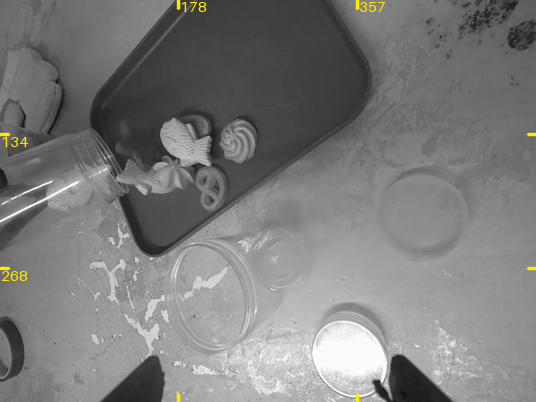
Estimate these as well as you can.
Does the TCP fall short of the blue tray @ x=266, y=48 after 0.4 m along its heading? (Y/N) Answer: N
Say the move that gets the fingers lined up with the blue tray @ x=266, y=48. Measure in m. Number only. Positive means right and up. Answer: (-0.010, 0.115)
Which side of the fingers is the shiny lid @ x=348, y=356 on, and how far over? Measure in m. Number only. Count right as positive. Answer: 0.065
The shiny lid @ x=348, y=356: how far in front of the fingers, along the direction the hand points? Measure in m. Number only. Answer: 0.097
